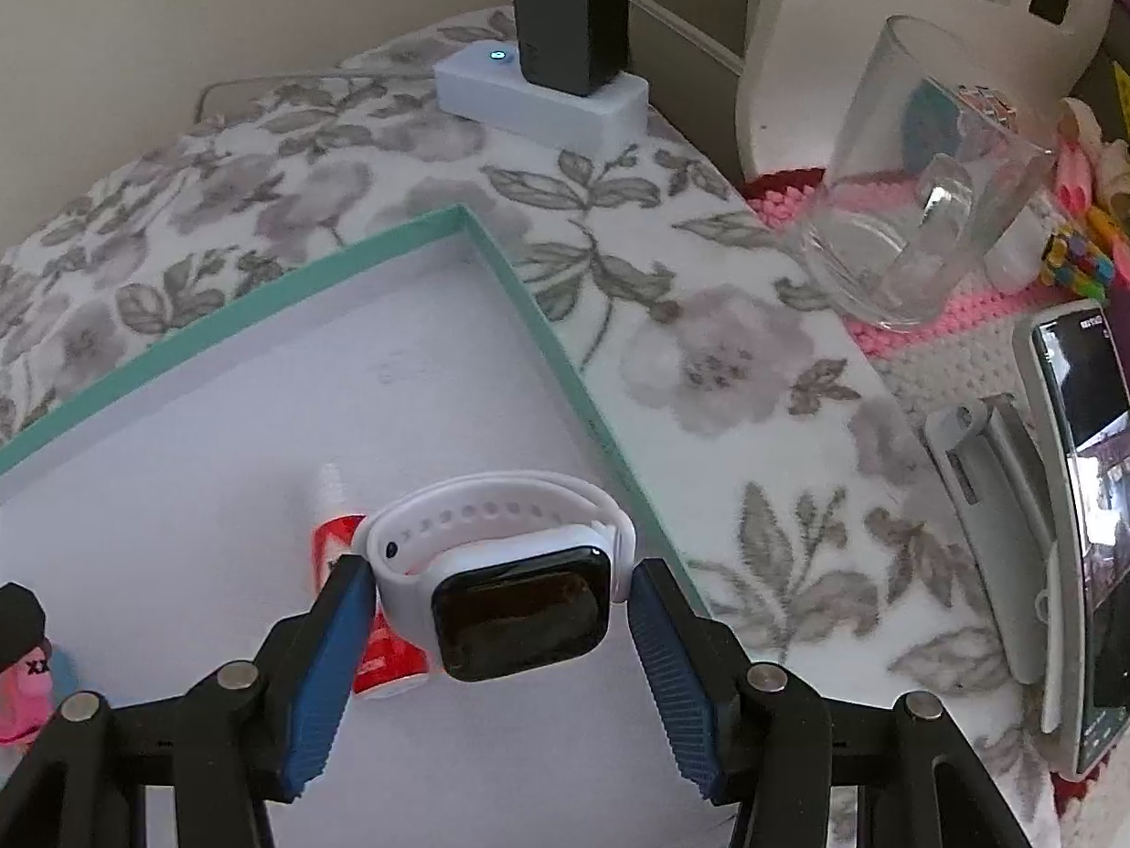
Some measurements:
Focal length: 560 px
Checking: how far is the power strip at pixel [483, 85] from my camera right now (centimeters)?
about 25.3 centimeters
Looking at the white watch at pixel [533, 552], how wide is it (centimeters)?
about 5.3 centimeters
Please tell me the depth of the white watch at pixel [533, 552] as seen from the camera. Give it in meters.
about 0.099 meters
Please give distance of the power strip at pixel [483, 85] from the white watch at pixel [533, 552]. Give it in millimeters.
about 249 millimeters
